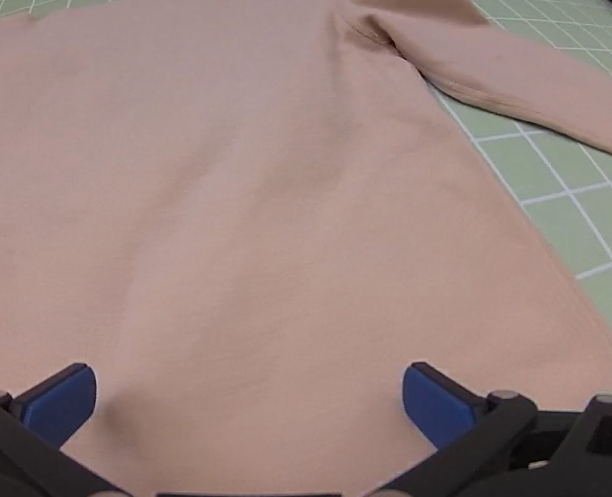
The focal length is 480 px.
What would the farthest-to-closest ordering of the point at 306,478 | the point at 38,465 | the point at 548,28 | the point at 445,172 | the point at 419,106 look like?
the point at 548,28, the point at 419,106, the point at 445,172, the point at 306,478, the point at 38,465

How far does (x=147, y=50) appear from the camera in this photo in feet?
0.912

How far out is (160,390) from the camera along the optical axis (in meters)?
0.155

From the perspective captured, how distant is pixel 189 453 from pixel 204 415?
0.046 feet

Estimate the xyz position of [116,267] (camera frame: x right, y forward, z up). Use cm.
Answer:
(-7.7, 18.3, -0.8)

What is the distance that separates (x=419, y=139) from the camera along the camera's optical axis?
23.6 cm

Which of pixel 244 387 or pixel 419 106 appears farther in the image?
pixel 419 106

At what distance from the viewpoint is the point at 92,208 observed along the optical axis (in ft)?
0.657

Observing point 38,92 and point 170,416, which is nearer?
point 170,416

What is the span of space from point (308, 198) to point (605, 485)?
171 millimetres

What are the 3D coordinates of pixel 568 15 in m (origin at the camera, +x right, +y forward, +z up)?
(0.271, 0.388, 0.232)

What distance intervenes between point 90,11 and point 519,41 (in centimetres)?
34.1

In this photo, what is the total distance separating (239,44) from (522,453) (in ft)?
0.891

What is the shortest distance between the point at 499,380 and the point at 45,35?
371 millimetres

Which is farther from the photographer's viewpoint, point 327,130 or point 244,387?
point 327,130

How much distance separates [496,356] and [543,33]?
320 mm

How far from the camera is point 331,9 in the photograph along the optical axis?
11.79 inches

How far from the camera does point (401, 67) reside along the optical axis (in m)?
0.272

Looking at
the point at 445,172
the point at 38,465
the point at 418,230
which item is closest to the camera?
the point at 38,465

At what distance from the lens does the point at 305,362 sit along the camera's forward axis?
16.6 centimetres

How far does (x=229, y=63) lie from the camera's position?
26.6 cm

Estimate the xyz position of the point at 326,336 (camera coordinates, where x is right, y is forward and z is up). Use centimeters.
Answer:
(0.8, 17.2, -3.2)

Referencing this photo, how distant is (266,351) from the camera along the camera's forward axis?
16.7cm
